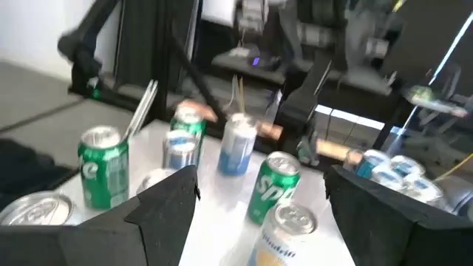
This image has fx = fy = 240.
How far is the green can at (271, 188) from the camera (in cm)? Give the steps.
Real size ≈ 6.1 cm
Edges: (255, 183), (292, 195)
Apparent size = √((292 - 255)² + (195 - 183)²) = 39 px
Depth = focal length × real size / apparent size = 240 × 6.1 / 39 = 37.5 cm
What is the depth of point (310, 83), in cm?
54.8
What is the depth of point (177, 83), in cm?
66.1
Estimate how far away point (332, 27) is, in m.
0.27
